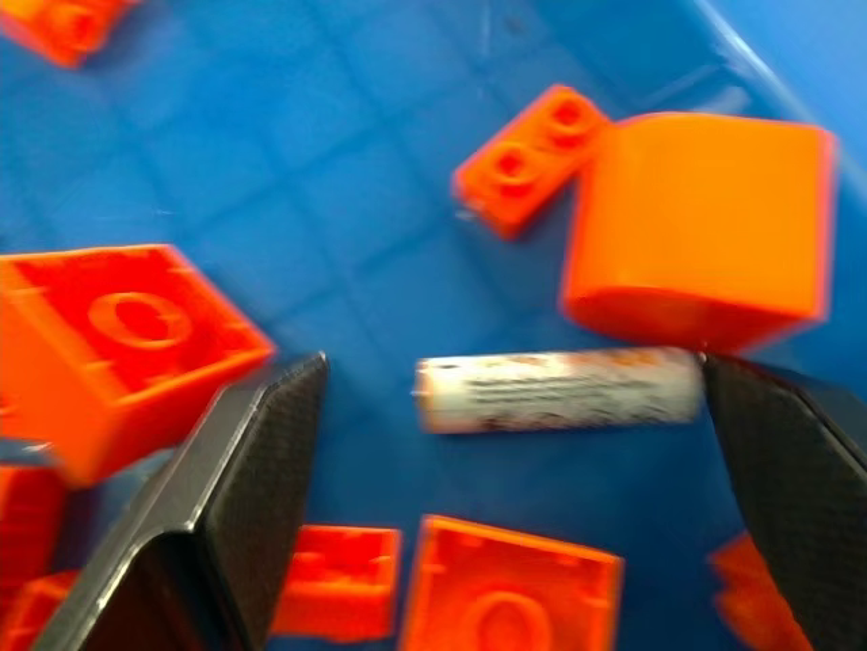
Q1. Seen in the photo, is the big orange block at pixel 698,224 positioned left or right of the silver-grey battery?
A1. right

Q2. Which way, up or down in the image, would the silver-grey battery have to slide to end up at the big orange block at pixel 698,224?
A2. up

